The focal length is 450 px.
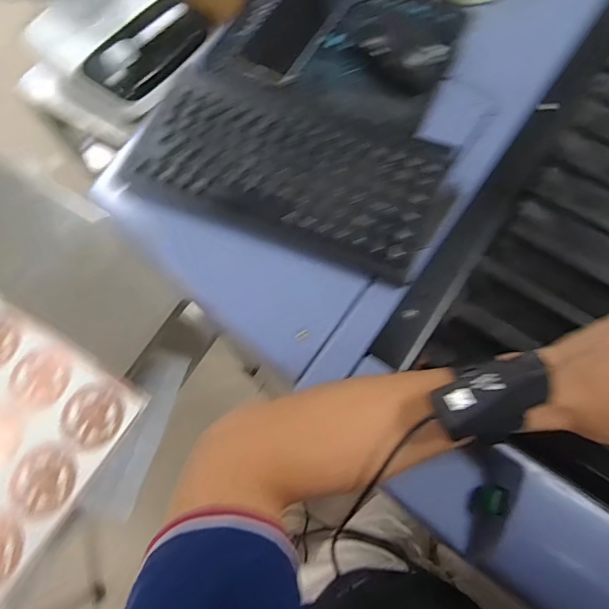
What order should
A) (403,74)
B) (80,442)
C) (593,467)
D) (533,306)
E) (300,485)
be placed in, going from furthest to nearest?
(80,442) > (403,74) > (533,306) > (593,467) > (300,485)

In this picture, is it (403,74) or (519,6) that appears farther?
(519,6)

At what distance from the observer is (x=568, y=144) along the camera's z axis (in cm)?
45.0

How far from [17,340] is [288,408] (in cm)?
56.6

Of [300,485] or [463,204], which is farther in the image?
[463,204]

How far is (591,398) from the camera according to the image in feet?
0.946

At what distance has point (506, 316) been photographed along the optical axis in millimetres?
395

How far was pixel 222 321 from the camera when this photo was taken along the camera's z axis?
387 millimetres

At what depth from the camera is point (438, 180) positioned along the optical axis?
0.408 meters

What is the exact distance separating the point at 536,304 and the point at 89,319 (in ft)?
2.360

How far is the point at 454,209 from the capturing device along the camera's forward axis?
0.411 metres

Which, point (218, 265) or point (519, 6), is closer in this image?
point (218, 265)

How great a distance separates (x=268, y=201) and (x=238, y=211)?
0.029 metres

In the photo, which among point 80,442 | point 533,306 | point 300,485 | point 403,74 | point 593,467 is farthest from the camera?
point 80,442

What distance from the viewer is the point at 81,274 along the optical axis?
0.814m

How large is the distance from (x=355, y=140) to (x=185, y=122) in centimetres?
16.9

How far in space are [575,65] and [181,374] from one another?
0.789 metres

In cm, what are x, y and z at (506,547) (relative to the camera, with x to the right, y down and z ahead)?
(17.1, 20.4, 38.4)

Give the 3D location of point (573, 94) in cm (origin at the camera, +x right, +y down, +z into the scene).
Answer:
(28.7, -22.4, 46.8)

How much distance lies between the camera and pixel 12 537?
2.022 feet

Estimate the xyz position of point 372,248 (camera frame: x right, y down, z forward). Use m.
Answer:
(0.061, -0.050, 0.396)

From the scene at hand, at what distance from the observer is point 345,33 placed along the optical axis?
498 mm

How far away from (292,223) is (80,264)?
559 millimetres
